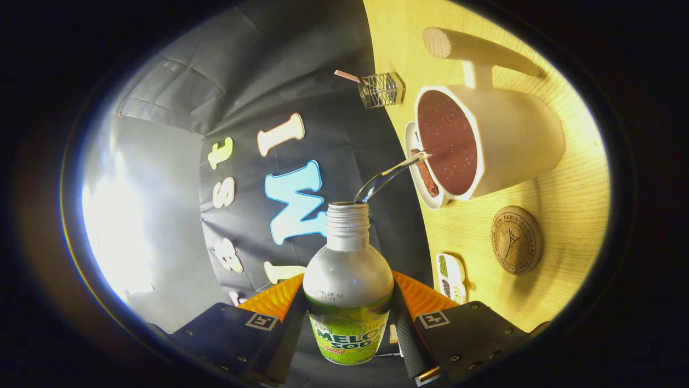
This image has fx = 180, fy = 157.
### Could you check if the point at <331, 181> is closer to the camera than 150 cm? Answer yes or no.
yes

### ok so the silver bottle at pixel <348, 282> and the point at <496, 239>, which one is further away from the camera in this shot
the point at <496, 239>

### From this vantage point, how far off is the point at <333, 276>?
around 9.6 cm

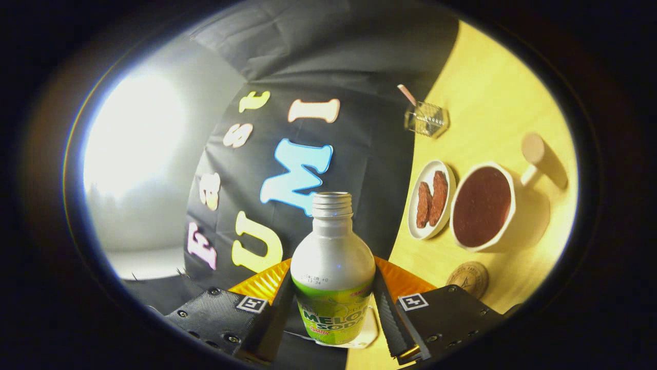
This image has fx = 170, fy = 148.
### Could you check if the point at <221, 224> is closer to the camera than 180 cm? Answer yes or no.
yes

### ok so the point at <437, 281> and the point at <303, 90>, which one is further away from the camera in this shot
the point at <303, 90>

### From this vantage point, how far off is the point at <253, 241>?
around 66.7 cm

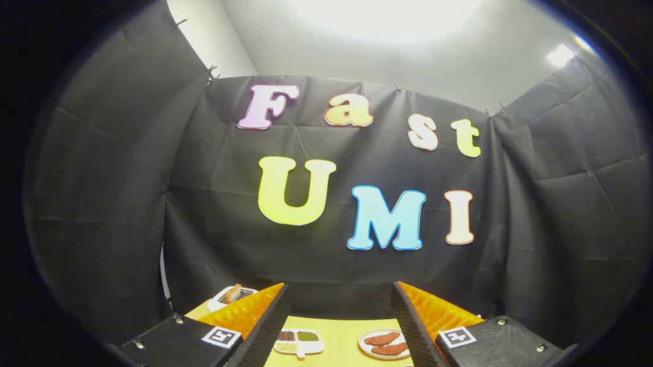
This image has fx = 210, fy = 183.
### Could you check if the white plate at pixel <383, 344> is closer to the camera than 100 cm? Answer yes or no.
yes

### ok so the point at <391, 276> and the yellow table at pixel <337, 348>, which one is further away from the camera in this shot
the point at <391, 276>

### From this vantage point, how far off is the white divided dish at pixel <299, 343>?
around 41.1 cm

